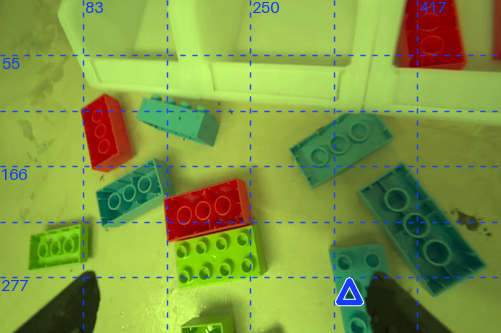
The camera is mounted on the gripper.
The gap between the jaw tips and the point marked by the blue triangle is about 4.2in.
